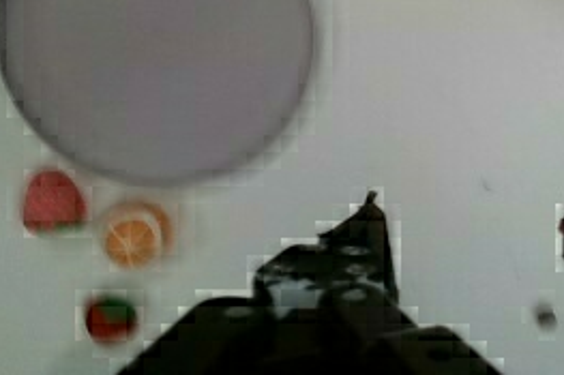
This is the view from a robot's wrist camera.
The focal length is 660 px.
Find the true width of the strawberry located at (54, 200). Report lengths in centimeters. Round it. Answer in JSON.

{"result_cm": 5}

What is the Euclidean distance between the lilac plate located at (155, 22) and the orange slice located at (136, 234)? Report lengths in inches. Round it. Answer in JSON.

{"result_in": 7}

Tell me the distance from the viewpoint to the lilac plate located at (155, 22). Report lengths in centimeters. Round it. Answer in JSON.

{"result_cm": 50}

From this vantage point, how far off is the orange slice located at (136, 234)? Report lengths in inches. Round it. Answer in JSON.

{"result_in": 20}

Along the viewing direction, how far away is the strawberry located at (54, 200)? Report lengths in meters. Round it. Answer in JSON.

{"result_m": 0.53}

